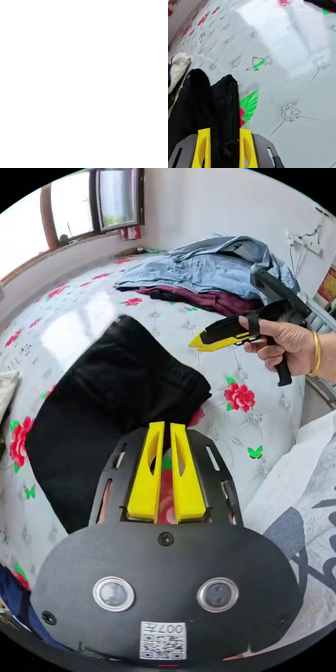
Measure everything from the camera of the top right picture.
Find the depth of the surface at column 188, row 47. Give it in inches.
32.4 inches.

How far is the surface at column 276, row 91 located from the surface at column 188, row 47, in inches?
32.5 inches.

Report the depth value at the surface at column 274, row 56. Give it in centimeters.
30.0 centimeters.

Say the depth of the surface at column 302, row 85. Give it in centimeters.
22.6 centimeters.

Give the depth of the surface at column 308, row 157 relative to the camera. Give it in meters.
0.156 meters.

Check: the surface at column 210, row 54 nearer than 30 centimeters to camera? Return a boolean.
False

